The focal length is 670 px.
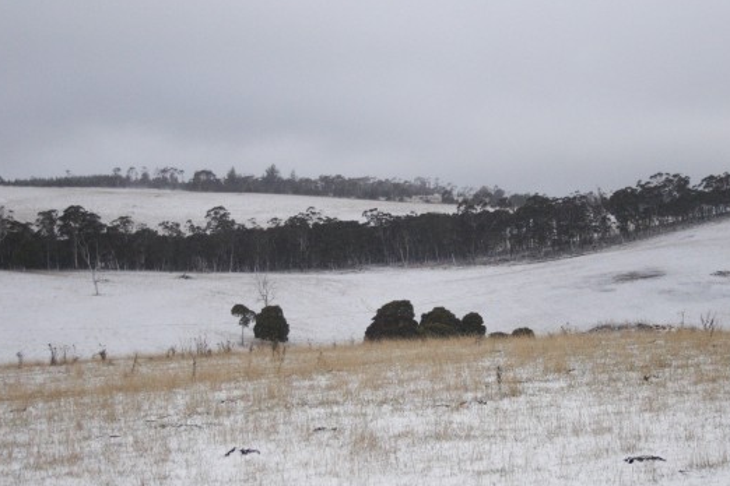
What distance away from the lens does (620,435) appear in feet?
30.8

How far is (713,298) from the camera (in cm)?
5663

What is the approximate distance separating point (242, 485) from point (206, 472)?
100 centimetres

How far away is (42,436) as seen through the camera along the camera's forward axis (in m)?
12.3

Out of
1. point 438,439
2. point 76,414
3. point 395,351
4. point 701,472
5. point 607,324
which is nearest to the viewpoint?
point 701,472

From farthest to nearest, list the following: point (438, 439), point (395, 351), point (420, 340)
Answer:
point (420, 340) > point (395, 351) > point (438, 439)

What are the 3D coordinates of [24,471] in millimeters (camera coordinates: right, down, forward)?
(-4809, 3291, 9862)

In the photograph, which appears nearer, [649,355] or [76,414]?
[76,414]

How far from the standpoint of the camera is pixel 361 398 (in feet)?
47.4

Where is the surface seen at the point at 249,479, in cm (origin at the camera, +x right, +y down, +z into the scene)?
(-147, 309, 864)

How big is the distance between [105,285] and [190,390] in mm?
67013

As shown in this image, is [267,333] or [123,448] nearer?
[123,448]

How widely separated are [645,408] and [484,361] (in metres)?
8.90

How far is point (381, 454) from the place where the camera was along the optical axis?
30.9 ft

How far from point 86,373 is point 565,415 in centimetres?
1841

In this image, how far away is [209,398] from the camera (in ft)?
51.6

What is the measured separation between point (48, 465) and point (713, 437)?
9638 millimetres

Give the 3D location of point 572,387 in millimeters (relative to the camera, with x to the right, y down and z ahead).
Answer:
(4563, 3191, 14062)

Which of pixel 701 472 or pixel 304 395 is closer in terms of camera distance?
pixel 701 472

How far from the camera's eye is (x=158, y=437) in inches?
456

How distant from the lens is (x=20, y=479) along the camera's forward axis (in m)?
9.41

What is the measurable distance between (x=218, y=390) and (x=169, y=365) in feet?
28.6

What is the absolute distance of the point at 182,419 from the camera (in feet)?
44.0
